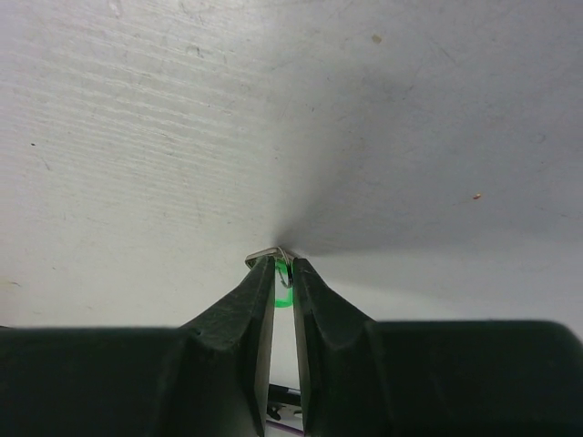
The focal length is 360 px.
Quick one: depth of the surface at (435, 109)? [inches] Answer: The surface at (435, 109) sits about 3.7 inches away.
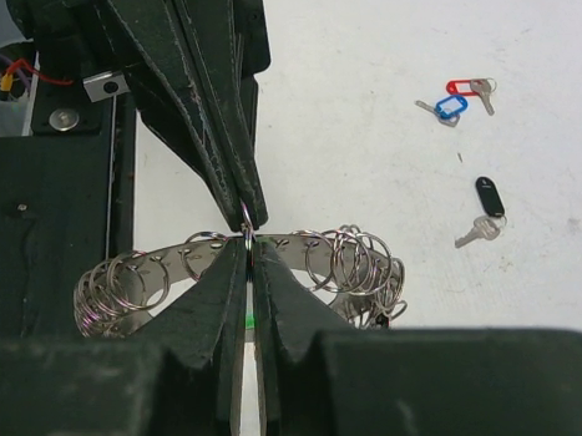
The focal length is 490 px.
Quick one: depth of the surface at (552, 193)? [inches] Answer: The surface at (552, 193) sits about 21.0 inches away.
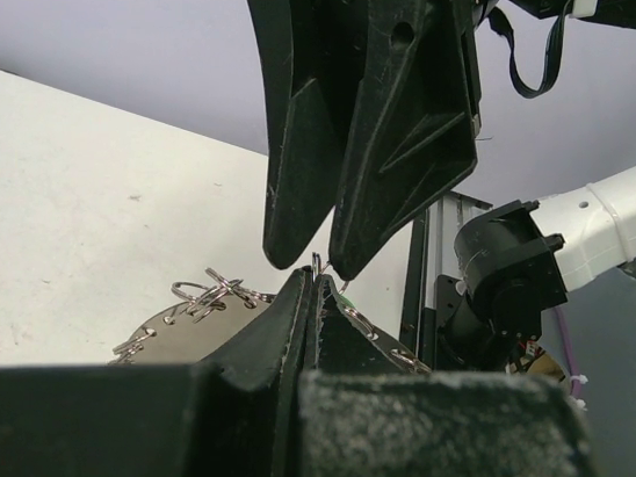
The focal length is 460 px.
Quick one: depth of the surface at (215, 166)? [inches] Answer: The surface at (215, 166) sits about 23.6 inches away.
